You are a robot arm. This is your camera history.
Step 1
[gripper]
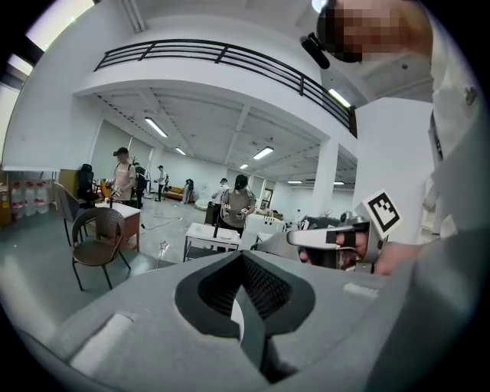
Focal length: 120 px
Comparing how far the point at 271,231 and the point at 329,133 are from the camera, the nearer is the point at 329,133.
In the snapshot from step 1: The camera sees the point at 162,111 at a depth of 2.1 metres.
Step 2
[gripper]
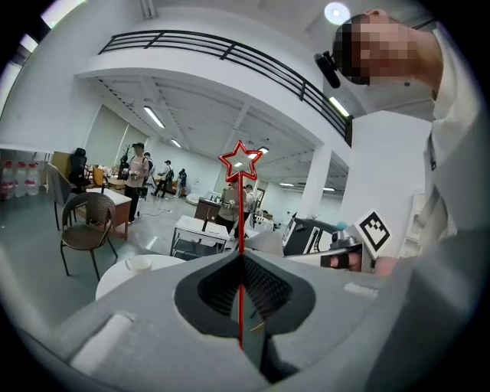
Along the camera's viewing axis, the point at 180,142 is 4.6 metres out.
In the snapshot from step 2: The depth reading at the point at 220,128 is 3.1 metres.
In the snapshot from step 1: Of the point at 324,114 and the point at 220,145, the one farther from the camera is the point at 220,145.
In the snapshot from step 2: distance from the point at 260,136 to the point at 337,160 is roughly 2.0 metres
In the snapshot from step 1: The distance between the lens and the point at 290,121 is 1.6 metres.
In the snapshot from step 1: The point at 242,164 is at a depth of 5.1 metres.
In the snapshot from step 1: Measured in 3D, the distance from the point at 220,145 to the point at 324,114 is 3.5 metres.
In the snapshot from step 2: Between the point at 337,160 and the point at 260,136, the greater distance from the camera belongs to the point at 260,136.
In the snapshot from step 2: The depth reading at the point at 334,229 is 0.9 metres.
